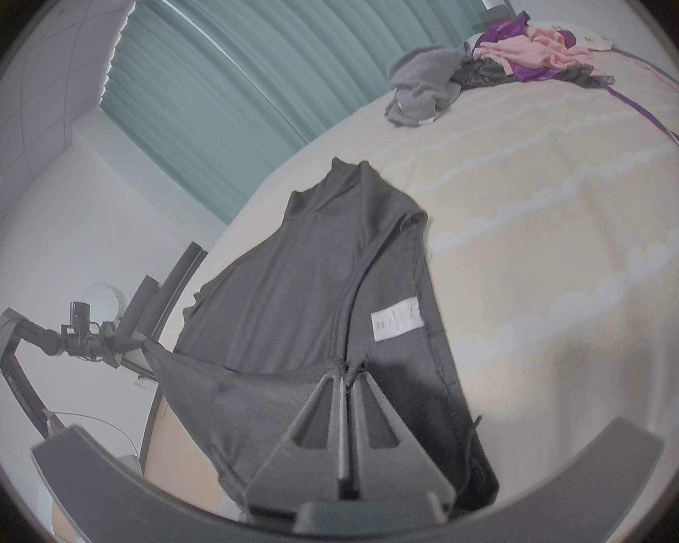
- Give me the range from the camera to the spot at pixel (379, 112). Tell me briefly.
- Roughly 0.542 m.
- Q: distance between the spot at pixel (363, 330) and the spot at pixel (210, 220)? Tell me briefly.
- Around 2.750 m.
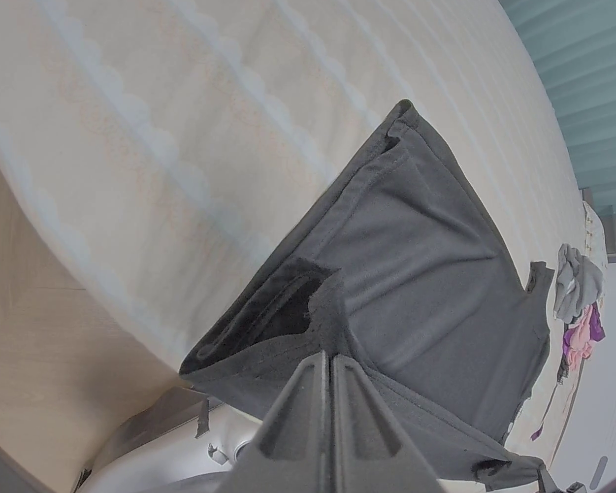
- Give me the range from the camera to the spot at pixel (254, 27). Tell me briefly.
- Roughly 0.156 m.
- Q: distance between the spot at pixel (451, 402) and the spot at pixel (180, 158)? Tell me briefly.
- Around 0.359 m.
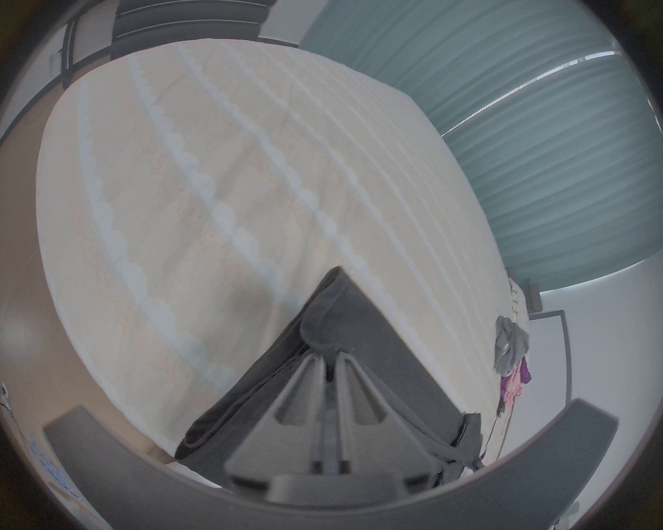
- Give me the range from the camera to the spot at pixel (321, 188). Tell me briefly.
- Roughly 0.182 m.
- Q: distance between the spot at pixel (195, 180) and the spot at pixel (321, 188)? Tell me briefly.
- Around 0.120 m.
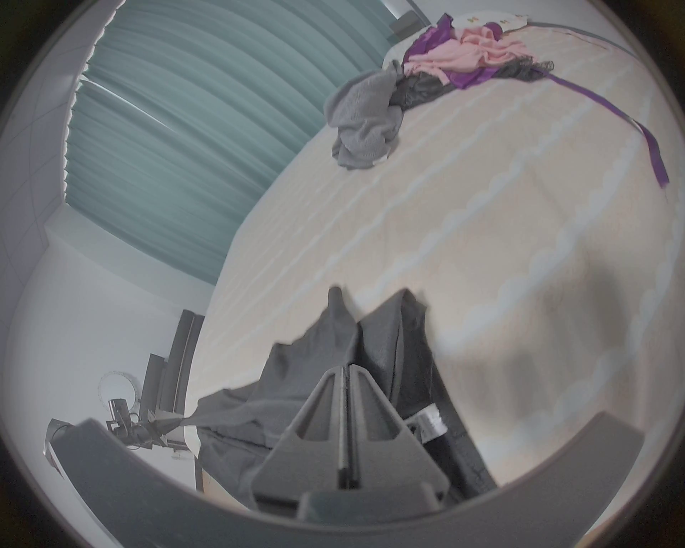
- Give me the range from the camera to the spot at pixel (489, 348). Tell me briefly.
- Roughly 0.092 m.
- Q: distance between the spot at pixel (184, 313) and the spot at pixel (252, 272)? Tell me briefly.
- Around 2.104 m.
